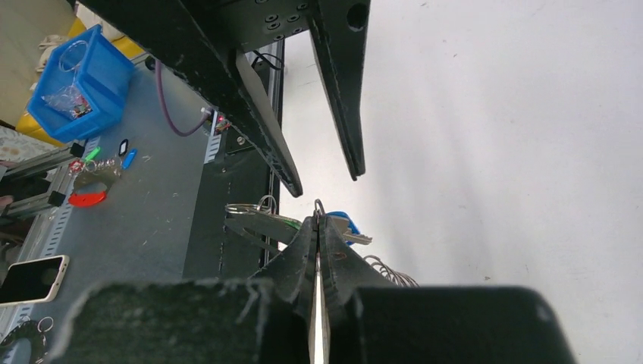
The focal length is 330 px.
Q: From this photo, how wide is the blue bin located at 76,80 (inches)? No need to be exact. Write numbers in words.
A: Ten inches
Q: Along the viewing direction, how far away is the blue bin located at 76,80 (inches)? No need to be exact. Write numbers in words.
A: Twenty-six inches
